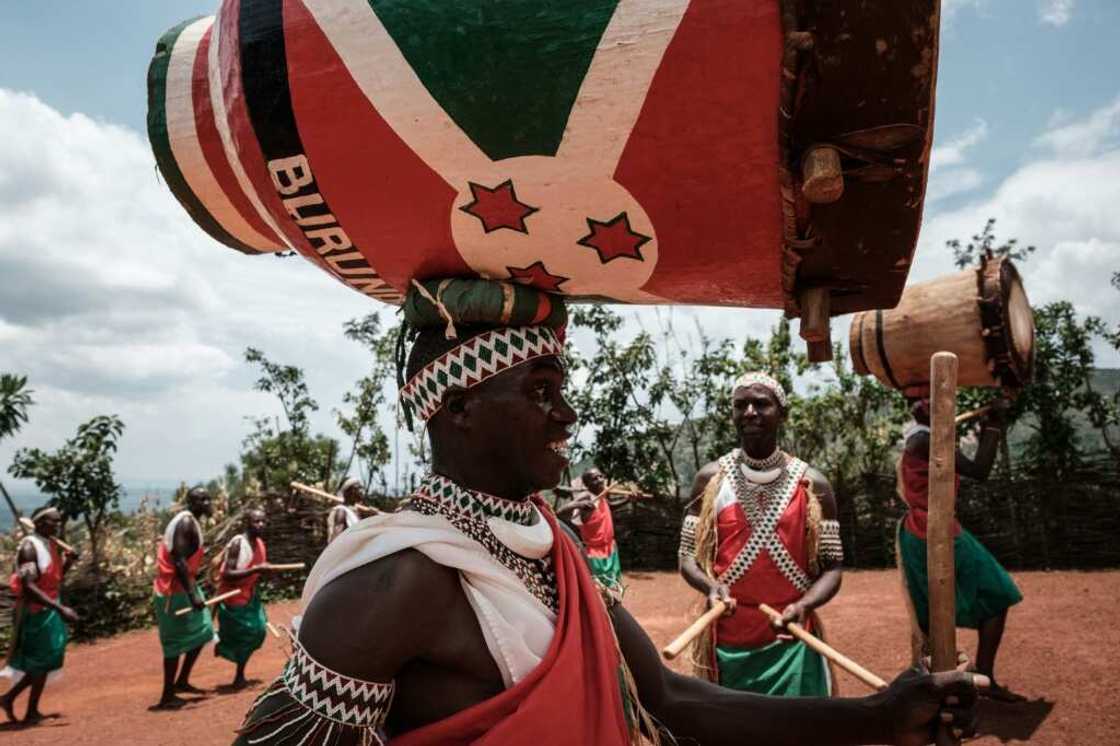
Q: How much does the beaded headband at x=476, y=364 measure along its longest side in m?
A: 0.21
Q: Ignore everything else; how wide is the wooden peg on drum at x=817, y=323 in m?
A: 0.03
Q: dist the wooden peg on drum at x=817, y=323 to the beaded headband at x=476, y=364 in m?
A: 0.42
Q: Let me know the depth of the beaded headband at x=476, y=364. Use m.
A: 1.33
